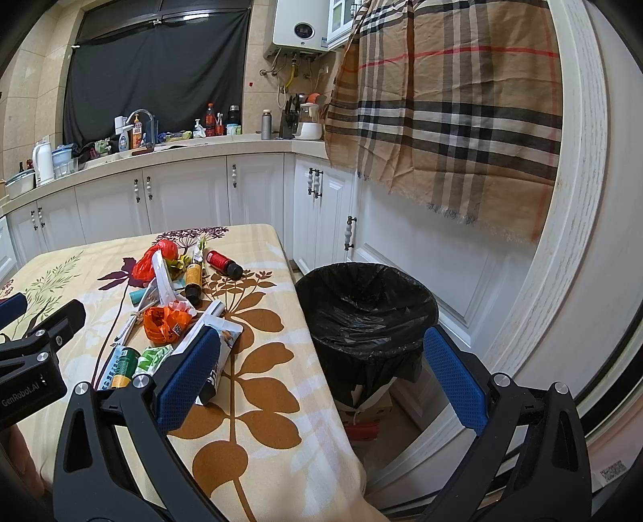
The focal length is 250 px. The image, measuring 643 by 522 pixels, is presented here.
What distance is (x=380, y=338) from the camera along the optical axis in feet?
1.501

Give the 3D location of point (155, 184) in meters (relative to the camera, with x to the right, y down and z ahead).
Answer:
(-0.796, -0.357, 0.947)

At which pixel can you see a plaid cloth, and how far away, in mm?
[453,113], 321 mm

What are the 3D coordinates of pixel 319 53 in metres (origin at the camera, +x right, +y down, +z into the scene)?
(-0.023, -1.332, 1.194)

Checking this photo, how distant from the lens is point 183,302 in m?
0.240

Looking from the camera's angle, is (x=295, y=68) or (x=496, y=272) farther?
(x=295, y=68)

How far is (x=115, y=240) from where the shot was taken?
1.406 feet

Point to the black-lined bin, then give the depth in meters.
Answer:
(365, 318), 0.526 meters

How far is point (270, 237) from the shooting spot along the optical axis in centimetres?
46.4

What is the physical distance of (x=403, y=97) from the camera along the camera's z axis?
402 millimetres

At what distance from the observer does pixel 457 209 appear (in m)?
0.377

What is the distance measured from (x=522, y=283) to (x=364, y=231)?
0.493 meters

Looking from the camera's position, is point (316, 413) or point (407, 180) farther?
point (407, 180)

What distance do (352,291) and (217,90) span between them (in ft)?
5.380

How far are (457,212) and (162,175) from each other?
1.182 metres

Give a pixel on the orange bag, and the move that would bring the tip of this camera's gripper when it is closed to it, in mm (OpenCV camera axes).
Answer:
[164, 322], offset (-166, 30, 85)

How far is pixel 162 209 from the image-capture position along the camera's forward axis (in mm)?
1018

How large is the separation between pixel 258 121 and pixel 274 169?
60.9 centimetres

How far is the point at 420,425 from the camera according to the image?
576mm

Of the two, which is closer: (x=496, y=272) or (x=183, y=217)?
(x=496, y=272)

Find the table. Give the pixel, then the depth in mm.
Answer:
(257,400), 177 mm
